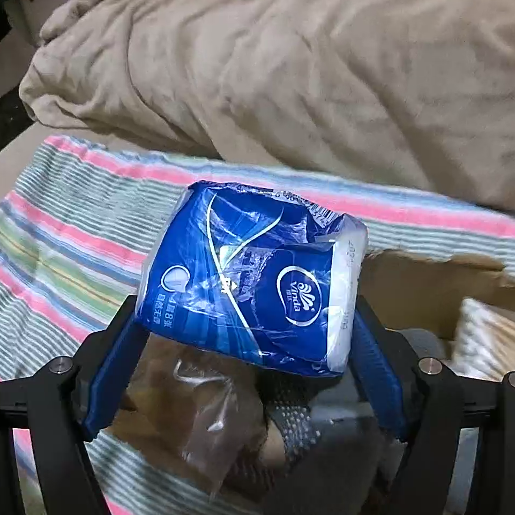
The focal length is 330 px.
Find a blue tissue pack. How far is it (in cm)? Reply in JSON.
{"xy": [250, 284], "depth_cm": 10.0}
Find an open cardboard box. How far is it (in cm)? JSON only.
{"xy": [438, 284], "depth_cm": 14.4}
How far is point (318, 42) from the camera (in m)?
0.26
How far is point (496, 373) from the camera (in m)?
0.10
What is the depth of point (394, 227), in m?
0.22
